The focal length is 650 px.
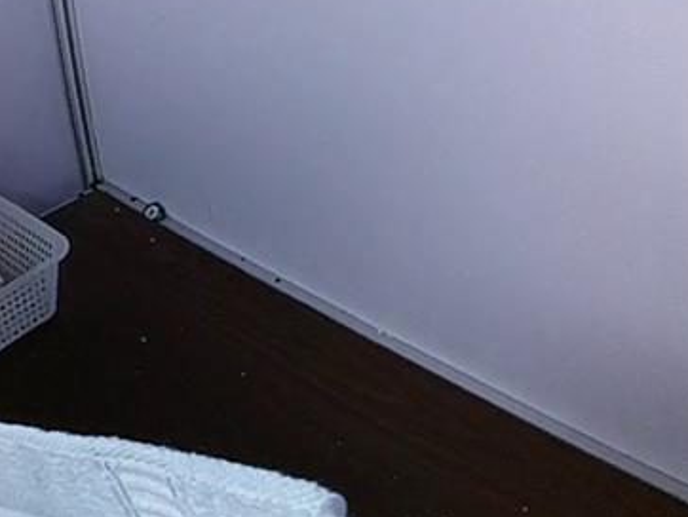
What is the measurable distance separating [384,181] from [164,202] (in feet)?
1.463

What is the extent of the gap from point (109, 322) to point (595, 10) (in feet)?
2.141

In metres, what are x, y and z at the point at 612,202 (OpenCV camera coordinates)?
(0.236, -0.048, 0.532)

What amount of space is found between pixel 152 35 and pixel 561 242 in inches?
23.50

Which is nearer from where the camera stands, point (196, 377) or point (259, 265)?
point (196, 377)

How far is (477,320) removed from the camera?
69.1 centimetres

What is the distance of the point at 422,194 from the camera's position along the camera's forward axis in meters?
0.662

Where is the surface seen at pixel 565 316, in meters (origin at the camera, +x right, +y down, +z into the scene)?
(0.221, 0.058, 0.616)

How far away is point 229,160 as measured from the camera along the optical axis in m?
0.841

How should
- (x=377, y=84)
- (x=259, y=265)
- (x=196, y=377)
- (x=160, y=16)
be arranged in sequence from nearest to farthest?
1. (x=377, y=84)
2. (x=196, y=377)
3. (x=160, y=16)
4. (x=259, y=265)

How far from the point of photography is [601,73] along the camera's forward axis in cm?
48.5

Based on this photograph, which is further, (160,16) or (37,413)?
(160,16)

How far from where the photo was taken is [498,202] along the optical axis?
608 millimetres

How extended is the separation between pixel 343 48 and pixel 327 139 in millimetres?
111

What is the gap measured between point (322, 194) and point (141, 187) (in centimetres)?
40.2

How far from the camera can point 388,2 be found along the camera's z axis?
1.905ft

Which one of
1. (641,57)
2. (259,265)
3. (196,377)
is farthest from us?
(259,265)

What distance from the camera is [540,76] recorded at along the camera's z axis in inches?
20.55

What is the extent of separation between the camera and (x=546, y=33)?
1.638ft

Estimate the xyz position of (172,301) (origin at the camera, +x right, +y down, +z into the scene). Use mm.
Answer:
(-222, 56, 814)

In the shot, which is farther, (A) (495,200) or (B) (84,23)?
(B) (84,23)

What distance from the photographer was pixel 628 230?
0.533 metres

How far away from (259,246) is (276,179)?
0.395ft
